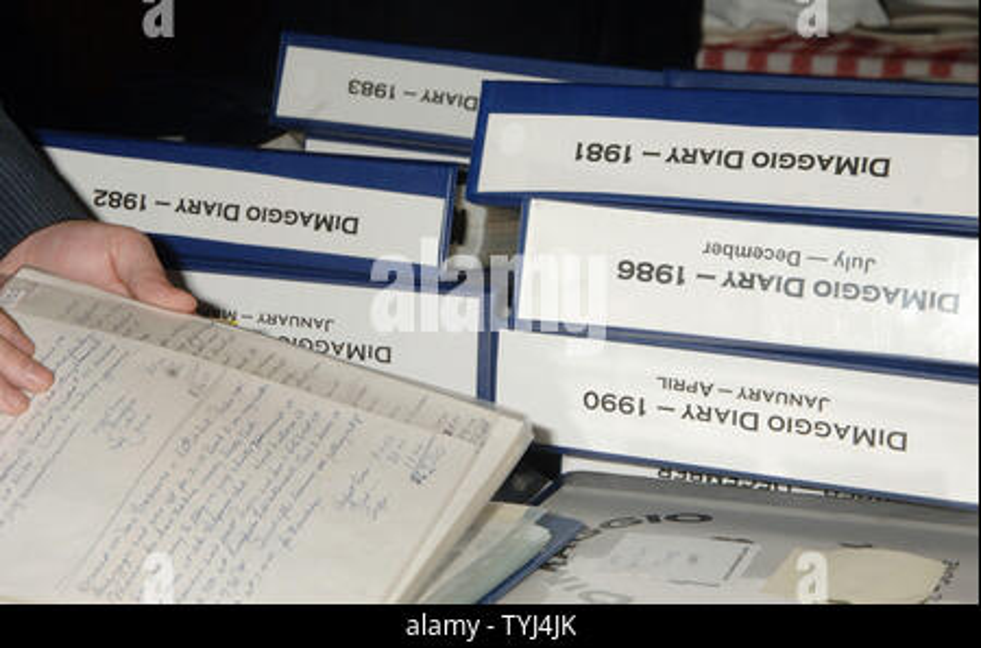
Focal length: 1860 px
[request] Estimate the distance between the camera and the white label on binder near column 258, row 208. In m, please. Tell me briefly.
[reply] Depth: 1.27 m.
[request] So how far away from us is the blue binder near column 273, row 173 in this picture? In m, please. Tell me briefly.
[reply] Around 1.27 m.
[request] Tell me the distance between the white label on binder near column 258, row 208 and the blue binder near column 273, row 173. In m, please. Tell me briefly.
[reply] About 0.03 m apart.
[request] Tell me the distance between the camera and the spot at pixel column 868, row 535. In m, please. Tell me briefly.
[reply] It's 1.12 m away.
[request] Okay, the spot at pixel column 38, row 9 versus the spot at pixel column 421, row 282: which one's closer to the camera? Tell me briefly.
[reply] I'd say the spot at pixel column 421, row 282.
